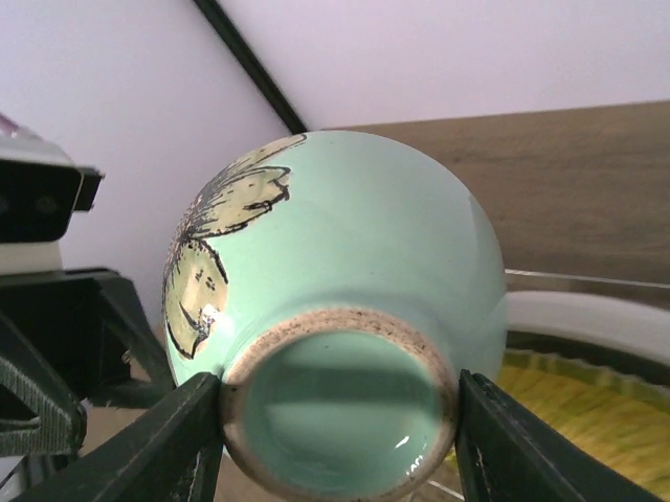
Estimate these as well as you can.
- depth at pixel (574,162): 0.440 m
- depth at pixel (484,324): 0.102 m
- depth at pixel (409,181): 0.106 m
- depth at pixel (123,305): 0.196 m
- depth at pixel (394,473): 0.092 m
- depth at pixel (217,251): 0.099 m
